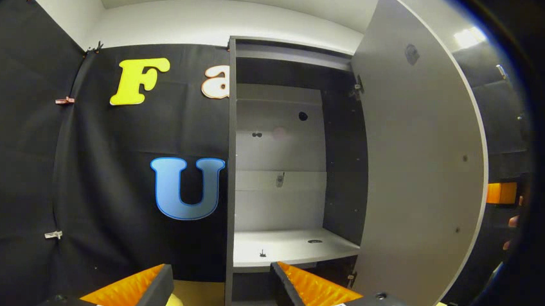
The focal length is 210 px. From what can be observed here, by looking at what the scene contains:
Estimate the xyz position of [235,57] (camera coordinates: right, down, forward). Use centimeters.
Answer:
(-7.6, -27.0, 45.4)

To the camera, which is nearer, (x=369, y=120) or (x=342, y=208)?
(x=369, y=120)

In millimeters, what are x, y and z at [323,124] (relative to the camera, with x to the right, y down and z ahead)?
(209, -129, 806)

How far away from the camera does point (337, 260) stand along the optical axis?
1.861 feet

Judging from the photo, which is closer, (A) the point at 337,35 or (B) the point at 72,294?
(B) the point at 72,294

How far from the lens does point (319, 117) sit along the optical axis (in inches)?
31.81

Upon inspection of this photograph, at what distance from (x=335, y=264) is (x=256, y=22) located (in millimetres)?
1491

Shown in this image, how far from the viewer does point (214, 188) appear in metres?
0.82

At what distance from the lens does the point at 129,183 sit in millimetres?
704

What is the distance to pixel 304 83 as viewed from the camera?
0.73 metres

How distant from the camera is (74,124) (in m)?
0.62

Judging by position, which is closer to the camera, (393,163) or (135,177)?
(393,163)

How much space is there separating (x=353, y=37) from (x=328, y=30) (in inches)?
10.31

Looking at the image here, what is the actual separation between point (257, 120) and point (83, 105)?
84.1 cm

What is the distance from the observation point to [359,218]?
52.1cm

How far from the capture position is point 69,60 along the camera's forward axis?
21.94 inches

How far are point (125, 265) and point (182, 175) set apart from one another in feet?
1.90

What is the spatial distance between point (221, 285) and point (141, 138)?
0.84m

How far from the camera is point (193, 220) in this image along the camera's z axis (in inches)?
30.34

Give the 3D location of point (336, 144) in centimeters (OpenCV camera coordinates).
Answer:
(22.9, -3.8, 70.7)

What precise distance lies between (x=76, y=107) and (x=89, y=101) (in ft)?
0.25
